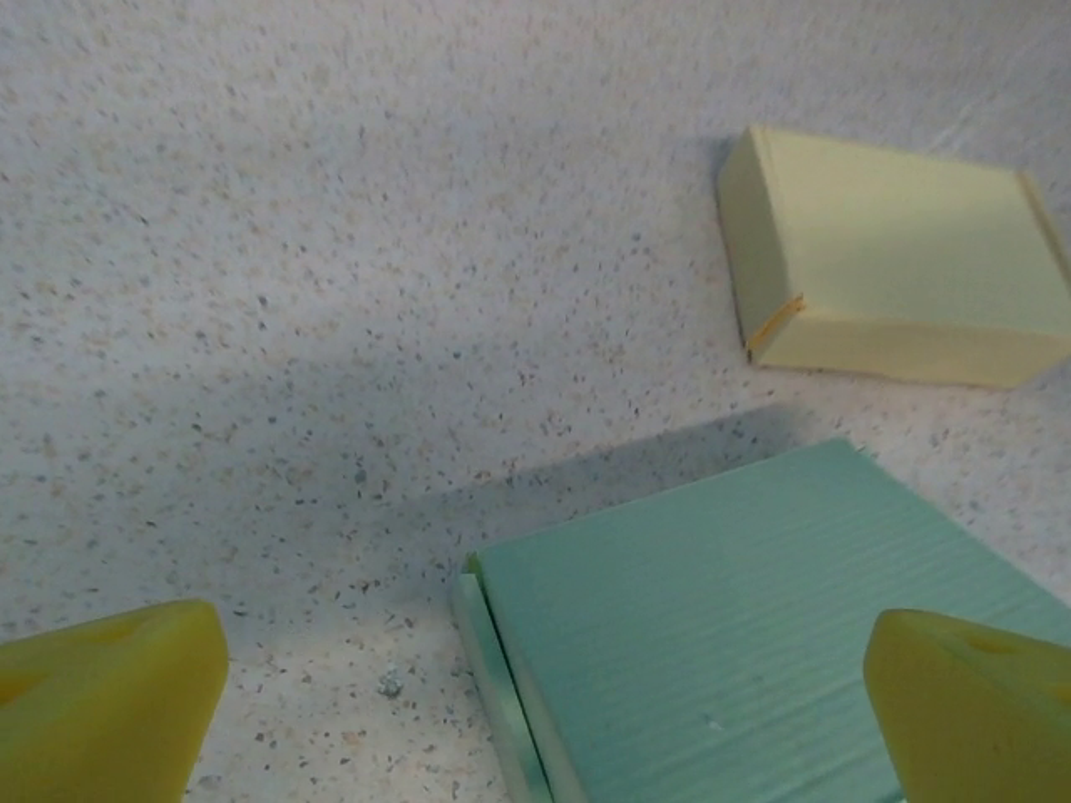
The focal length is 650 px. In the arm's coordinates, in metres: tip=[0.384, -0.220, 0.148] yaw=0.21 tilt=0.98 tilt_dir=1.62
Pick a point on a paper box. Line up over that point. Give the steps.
Paper box: pixel (891, 263)
Going straight down, the gripper lands at: (451, 698)
Offset right in the image: about 0.173 m
Offset up in the image: about 0.172 m
Image right, in the arm's axes = (cos(yaw), sin(yaw)) = (cos(0.21), sin(0.21)) = (0.978, 0.208)
Image up, in the arm's axes = (-sin(yaw), cos(yaw)) = (-0.208, 0.978)
Move = offset right * image right + offset up * image up = 0.173 * (0.978, 0.208) + 0.172 * (-0.208, 0.978) = (0.133, 0.204) m
Goal = tip + move = (0.384, -0.220) + (0.133, 0.204) = (0.517, -0.016) m
Length of the move = sqrt(0.133^2 + 0.204^2) = 0.244 m
Lined up already (within 0.02 m)? 0.244 >= 0.02, so no
